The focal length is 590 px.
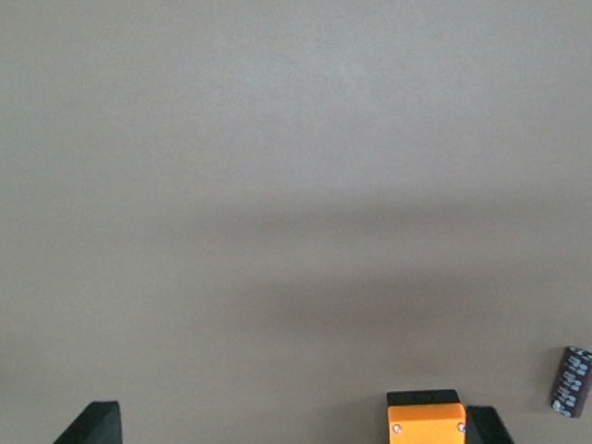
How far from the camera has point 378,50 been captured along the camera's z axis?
1.754 ft

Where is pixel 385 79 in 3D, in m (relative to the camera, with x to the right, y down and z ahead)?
(0.084, -0.133, 0.538)

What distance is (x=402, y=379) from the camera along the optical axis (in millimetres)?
583

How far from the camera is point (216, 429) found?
2.003ft

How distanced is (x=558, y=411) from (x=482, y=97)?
0.310 meters

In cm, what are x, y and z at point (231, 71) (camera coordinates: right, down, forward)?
(-6.0, -14.1, 55.1)

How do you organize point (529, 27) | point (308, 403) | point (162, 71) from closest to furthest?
point (529, 27) < point (162, 71) < point (308, 403)

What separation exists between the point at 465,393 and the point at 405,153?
0.248 metres

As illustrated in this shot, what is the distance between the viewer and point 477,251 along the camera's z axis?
21.83 inches

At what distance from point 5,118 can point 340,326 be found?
15.10 inches

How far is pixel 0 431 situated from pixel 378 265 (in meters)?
0.432

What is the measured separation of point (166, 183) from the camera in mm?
575

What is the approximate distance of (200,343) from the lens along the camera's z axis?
0.597 metres

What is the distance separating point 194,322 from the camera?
59.4 centimetres

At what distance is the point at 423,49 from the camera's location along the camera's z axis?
0.530 m

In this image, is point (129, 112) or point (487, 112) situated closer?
point (487, 112)

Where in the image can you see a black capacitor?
[577,381]

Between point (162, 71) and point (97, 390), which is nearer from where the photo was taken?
point (162, 71)
